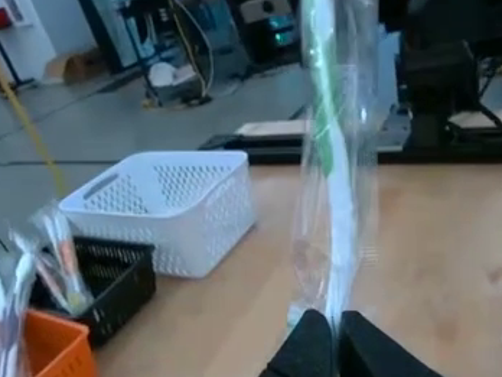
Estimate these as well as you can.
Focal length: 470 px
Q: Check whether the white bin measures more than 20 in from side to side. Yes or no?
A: no
